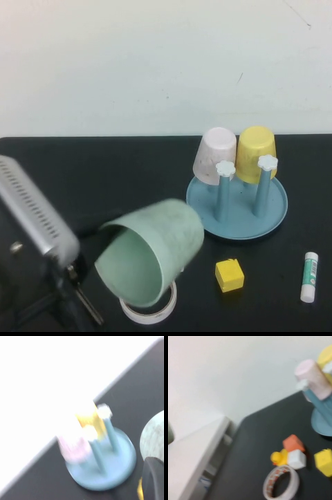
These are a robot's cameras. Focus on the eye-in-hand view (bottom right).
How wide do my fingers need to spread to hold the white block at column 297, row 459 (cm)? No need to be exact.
4
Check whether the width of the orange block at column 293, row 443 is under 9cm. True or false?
True
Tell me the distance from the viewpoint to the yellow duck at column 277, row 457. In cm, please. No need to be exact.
53
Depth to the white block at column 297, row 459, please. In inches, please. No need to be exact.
18
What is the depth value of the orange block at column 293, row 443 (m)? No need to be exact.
0.51
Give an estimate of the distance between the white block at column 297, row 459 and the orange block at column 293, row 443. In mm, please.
53
